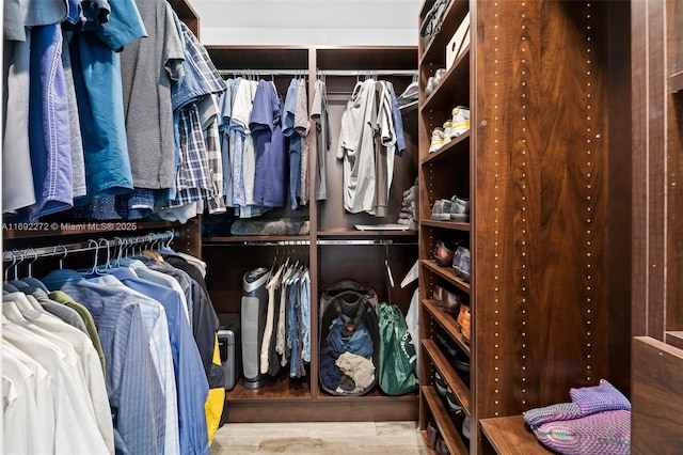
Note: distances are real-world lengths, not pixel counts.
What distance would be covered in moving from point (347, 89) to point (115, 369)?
207 cm

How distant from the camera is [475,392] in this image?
104 cm

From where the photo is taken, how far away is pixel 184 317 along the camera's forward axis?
3.84ft

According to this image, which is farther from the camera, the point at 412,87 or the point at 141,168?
the point at 412,87

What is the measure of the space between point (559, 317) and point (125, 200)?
4.77 feet

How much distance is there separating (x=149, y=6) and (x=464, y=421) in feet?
5.99

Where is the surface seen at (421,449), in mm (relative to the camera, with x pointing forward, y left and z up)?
(1755, -404, -1125)

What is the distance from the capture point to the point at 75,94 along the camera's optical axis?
0.82 meters

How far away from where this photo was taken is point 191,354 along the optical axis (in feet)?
3.78

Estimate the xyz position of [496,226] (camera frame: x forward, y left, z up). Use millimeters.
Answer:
(1034, -465, 2)

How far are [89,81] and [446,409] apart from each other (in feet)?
5.85

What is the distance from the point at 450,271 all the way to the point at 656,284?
0.93 metres

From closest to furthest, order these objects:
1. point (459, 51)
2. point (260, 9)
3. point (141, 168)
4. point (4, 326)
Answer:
point (4, 326), point (141, 168), point (459, 51), point (260, 9)

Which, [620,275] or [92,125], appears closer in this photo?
[92,125]

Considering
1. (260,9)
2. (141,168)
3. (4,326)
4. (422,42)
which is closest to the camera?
(4,326)

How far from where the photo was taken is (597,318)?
104 centimetres

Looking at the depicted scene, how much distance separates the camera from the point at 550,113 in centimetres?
103

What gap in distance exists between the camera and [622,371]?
1.04m

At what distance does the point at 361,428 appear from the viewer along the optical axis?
1.92 meters

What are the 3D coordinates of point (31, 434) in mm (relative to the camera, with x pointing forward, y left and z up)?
(646, 580, -387)

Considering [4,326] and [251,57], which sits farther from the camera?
[251,57]

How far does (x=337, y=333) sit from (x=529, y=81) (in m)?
1.52

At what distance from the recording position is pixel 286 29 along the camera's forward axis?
7.89ft
